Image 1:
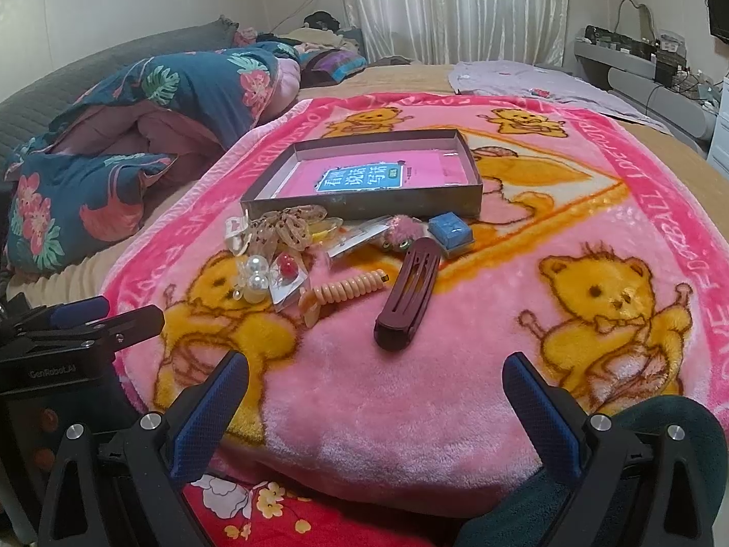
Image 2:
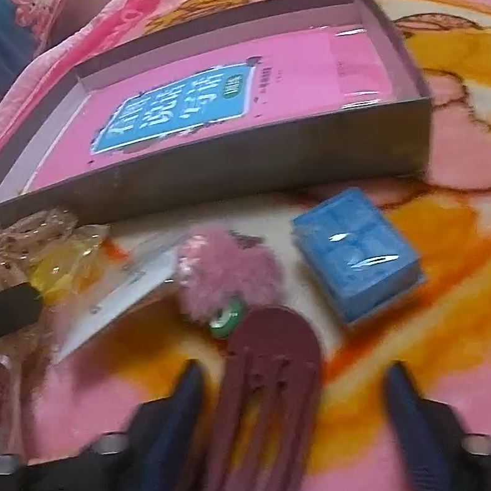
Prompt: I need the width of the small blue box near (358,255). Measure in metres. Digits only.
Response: 0.032

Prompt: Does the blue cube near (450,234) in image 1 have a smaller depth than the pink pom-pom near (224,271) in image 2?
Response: No

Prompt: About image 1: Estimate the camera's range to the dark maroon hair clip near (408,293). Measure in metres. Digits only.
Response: 0.258

